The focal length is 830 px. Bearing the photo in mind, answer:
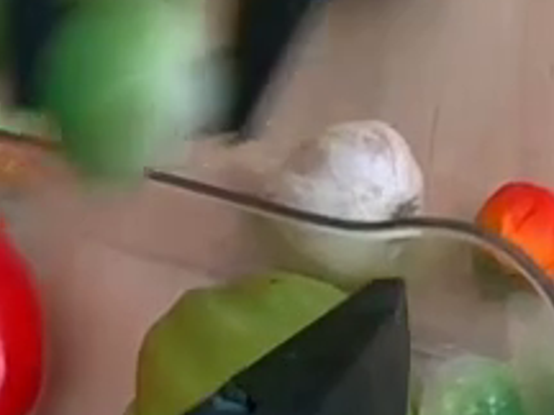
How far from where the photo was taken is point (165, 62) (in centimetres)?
12.7

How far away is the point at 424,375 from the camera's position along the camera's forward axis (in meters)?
0.221

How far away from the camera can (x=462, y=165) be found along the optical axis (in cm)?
27.1

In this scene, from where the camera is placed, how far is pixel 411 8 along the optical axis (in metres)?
0.293

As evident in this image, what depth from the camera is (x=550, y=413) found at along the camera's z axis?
0.776ft

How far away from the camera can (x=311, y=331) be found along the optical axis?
9.1 cm

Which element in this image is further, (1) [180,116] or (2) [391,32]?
(2) [391,32]

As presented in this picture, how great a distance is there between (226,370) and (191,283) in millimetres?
79

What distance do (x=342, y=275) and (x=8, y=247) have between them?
95 mm

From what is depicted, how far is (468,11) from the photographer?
287mm

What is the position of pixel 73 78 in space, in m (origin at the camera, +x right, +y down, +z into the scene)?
(-0.027, -0.018, 0.126)

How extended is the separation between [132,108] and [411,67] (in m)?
0.176

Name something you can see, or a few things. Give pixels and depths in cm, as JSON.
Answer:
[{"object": "whitish garlic-looking bulb", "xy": [344, 178], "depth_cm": 23.5}, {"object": "green squash", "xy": [219, 326], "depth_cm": 21.3}, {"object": "tiny orange fruit", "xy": [529, 226], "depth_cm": 22.9}]

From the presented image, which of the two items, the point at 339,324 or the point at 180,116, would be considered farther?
the point at 180,116

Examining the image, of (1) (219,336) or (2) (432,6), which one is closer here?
(1) (219,336)

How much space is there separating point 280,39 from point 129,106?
2.5 centimetres

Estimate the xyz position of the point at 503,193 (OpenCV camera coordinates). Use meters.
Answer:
(0.065, -0.004, 0.237)

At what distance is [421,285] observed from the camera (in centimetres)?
26.0
